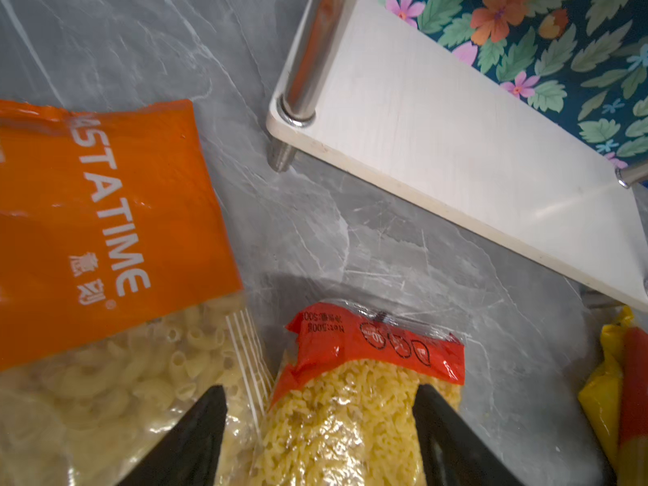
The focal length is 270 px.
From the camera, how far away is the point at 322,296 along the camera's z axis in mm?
239

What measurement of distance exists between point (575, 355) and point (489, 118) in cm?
29.5

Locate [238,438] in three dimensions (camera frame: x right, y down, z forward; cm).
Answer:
(-5.0, 10.7, 15.7)

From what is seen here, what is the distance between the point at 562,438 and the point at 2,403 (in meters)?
0.46

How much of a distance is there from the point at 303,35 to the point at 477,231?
0.22 m

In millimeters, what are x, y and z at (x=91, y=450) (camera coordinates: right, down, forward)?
(-109, 92, 126)

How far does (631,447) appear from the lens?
285 mm

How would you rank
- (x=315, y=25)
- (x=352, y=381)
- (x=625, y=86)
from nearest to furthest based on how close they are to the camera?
1. (x=315, y=25)
2. (x=352, y=381)
3. (x=625, y=86)

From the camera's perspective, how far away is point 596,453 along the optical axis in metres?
0.30

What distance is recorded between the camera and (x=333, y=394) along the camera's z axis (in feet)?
0.55

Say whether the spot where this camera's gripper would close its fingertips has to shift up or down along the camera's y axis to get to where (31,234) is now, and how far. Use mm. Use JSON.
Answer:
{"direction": "up", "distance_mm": 56}

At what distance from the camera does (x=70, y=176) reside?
0.15m

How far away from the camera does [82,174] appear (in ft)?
0.50

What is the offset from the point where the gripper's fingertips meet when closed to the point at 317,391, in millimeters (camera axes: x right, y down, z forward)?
(-3, 34, 73)

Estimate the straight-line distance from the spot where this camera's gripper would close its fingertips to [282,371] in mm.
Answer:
88

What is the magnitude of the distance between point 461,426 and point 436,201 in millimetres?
194

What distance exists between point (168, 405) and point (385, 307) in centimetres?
18.4

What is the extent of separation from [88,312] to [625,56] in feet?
2.35

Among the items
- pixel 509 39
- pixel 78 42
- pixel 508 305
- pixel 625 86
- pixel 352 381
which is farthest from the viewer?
pixel 625 86

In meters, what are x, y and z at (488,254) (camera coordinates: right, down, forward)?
(0.204, 0.014, 0.335)

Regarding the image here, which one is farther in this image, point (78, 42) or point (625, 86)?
point (625, 86)

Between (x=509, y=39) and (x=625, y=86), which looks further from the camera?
(x=625, y=86)

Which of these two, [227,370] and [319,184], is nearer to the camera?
[227,370]

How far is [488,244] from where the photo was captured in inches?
13.45

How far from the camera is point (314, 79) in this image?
0.569 ft

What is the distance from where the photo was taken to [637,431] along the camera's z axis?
287 mm

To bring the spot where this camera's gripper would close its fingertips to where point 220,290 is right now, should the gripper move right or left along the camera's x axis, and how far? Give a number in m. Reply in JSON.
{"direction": "left", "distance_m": 0.065}
